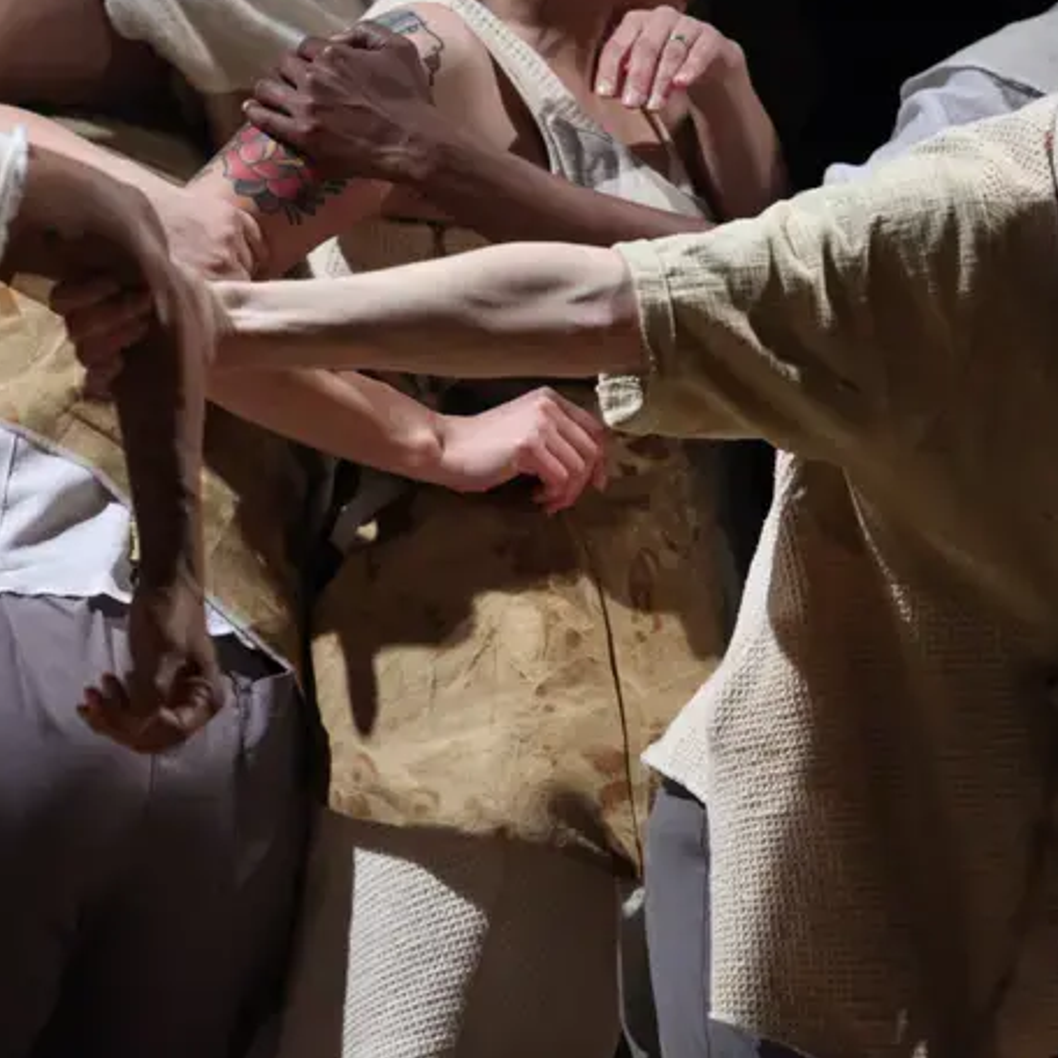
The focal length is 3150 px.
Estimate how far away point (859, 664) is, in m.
2.26
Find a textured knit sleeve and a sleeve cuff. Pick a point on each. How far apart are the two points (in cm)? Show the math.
Textured knit sleeve: pixel (820, 307), depth ~ 206.7 cm
Sleeve cuff: pixel (657, 349), depth ~ 206.2 cm
Gap in the image plane ~ 11.1 cm
Depth gap = 206.7 - 206.2 = 0.5 cm
Distance = sqrt(gap in the image plane**2 + depth gap**2) = sqrt(11.1**2 + 0.5**2) = 11.1 cm
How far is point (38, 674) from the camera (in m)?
2.24
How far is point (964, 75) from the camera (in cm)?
281.9
